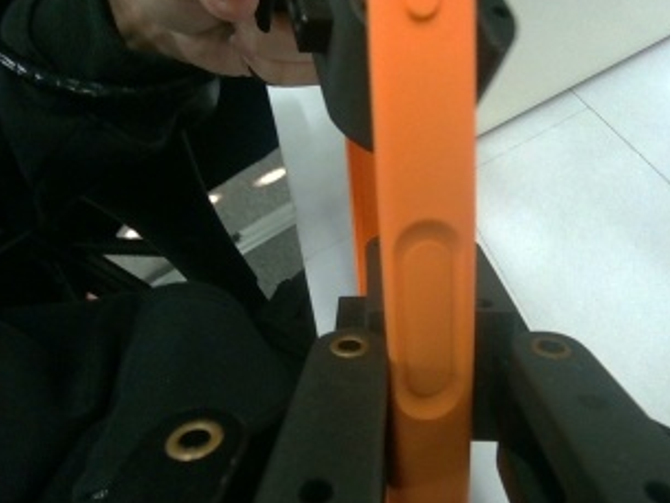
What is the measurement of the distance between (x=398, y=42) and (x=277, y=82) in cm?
14.1

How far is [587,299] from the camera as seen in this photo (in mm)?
209

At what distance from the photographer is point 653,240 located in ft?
0.684

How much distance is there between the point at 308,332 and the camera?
1.182 ft

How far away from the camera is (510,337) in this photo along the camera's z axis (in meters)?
0.077

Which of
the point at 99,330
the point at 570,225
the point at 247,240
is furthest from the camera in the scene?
the point at 247,240

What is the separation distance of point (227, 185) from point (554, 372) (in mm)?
1700

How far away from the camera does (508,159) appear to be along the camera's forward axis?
0.277m

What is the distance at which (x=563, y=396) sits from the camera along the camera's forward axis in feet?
0.197

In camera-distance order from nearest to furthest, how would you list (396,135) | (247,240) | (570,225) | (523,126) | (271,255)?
(396,135), (570,225), (523,126), (271,255), (247,240)

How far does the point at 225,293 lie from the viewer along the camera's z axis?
0.343 meters

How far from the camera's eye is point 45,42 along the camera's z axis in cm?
25.9

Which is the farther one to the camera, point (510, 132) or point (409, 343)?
point (510, 132)

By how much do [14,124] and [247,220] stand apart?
4.128ft

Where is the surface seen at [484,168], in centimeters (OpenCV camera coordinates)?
(9.1, -5.1, 28.3)

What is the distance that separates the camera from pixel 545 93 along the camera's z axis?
0.277 m

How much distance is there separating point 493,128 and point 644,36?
0.097m

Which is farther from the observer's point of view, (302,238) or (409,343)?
(302,238)

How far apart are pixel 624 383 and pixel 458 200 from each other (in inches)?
6.70

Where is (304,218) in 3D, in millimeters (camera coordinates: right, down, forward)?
(-21, -23, 342)

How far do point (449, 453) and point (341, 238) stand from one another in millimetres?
244

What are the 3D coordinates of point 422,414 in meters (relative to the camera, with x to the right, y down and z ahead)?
(0.013, 0.024, 0.071)

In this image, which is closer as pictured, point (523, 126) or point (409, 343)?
point (409, 343)
